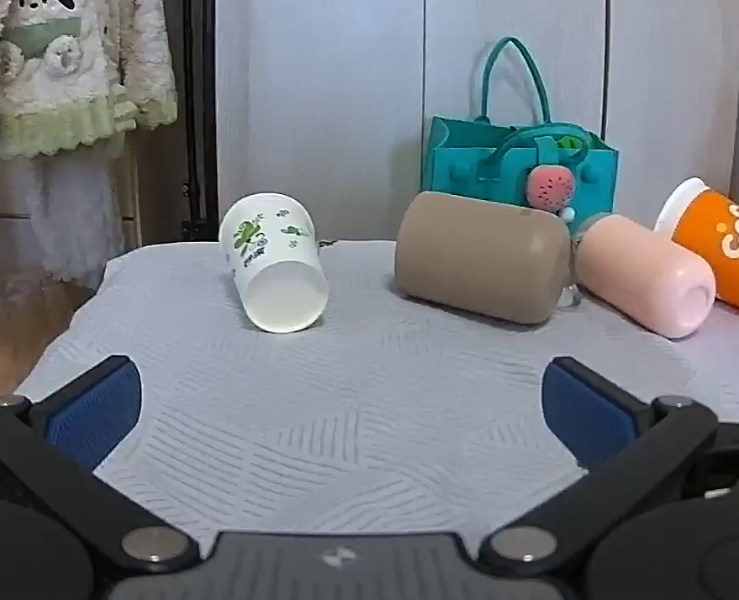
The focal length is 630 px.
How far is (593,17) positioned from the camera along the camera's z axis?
99.3 centimetres

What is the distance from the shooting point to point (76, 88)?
64.7 centimetres

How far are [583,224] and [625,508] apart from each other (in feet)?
1.352

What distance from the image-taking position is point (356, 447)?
28.1 centimetres

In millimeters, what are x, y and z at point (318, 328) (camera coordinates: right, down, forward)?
(-32, 18, 394)

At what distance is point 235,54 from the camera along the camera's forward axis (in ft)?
3.069

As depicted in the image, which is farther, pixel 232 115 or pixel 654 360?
pixel 232 115

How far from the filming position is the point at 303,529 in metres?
0.228

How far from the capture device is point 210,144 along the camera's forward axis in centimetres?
102.5

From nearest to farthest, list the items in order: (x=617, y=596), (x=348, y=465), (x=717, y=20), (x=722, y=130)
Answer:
(x=617, y=596) → (x=348, y=465) → (x=717, y=20) → (x=722, y=130)

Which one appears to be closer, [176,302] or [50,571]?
[50,571]

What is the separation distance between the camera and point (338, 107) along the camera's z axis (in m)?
0.994

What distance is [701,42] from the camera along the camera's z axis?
1.042 meters

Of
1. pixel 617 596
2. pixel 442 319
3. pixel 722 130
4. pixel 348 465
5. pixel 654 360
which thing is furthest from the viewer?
pixel 722 130

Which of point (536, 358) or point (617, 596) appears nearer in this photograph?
point (617, 596)

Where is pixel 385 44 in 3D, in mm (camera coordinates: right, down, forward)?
(29, -416, 964)

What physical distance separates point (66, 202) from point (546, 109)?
825mm

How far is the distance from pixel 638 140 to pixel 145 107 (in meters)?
0.887

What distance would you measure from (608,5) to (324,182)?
611mm

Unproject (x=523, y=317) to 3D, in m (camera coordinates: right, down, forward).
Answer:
(0.099, 0.012, 0.397)

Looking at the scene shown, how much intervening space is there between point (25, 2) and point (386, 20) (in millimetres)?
580

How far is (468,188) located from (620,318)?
50.0 cm

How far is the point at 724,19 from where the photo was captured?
3.380 ft
